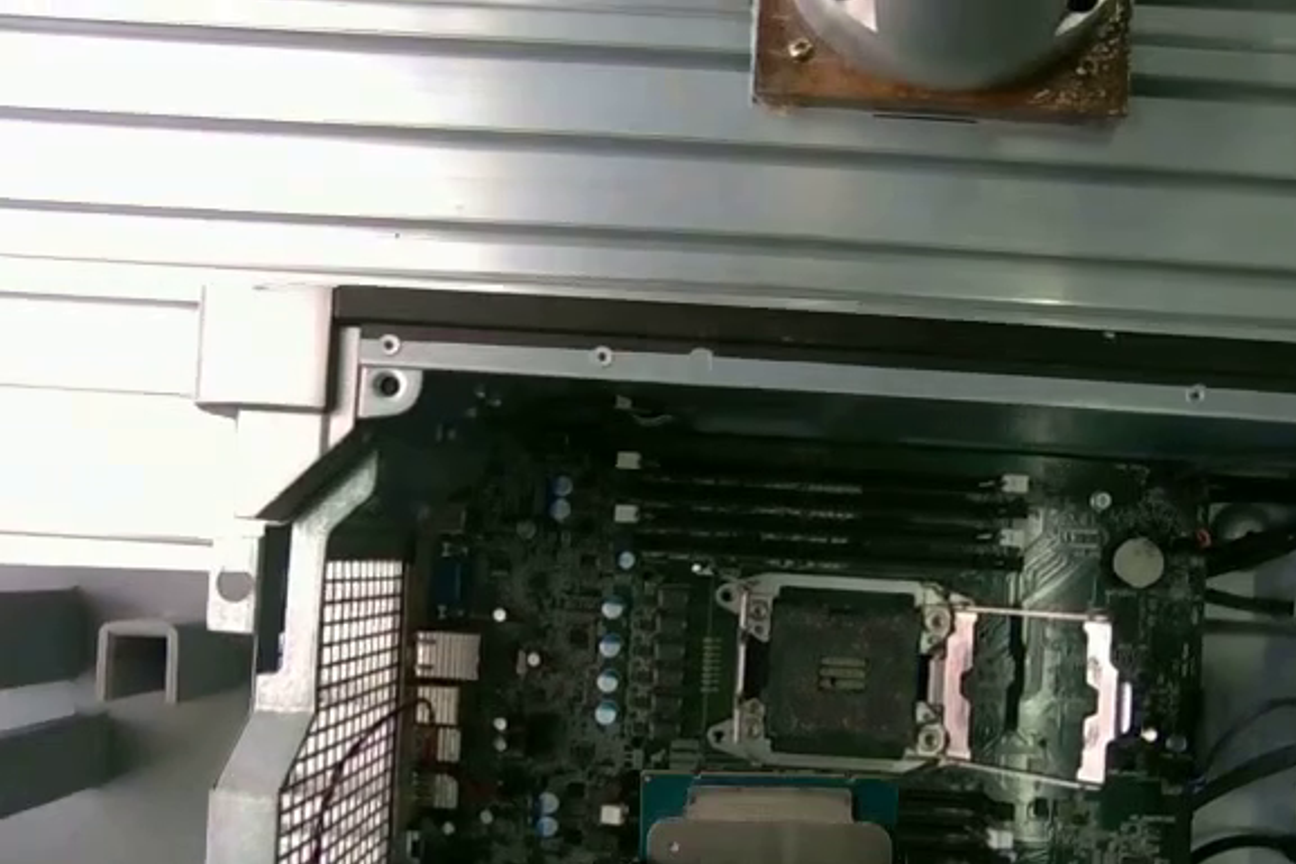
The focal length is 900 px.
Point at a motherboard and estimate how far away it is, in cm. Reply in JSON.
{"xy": [966, 627], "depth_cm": 34.1}
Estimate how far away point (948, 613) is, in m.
0.348
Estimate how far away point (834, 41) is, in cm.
36.1
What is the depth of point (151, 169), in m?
0.380
